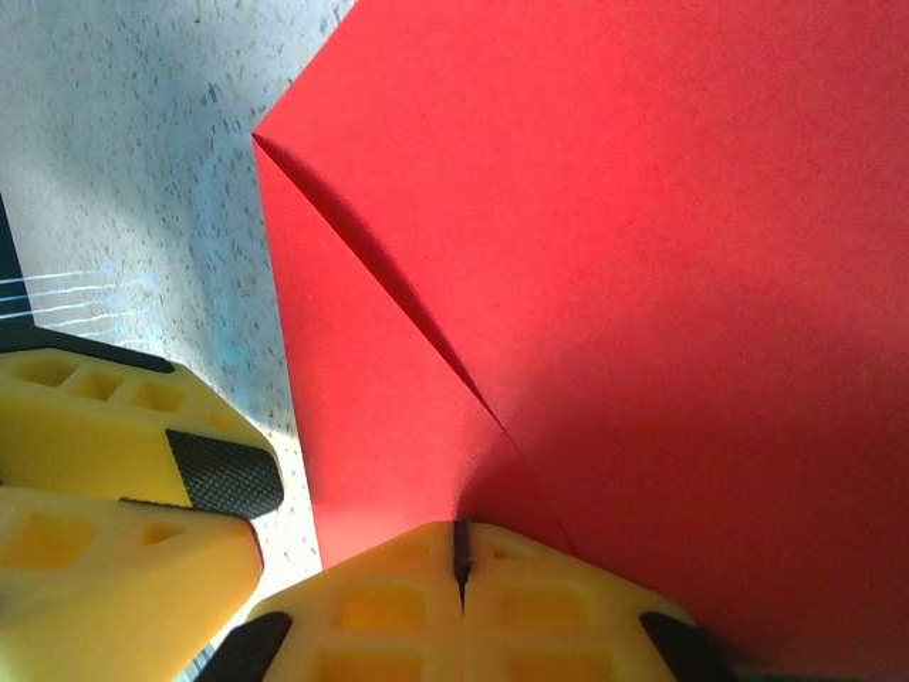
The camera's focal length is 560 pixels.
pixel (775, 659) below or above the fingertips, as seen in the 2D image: below
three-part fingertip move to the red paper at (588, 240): 1.3 cm right, 5.5 cm up, 0.7 cm back
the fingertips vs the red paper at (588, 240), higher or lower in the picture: lower
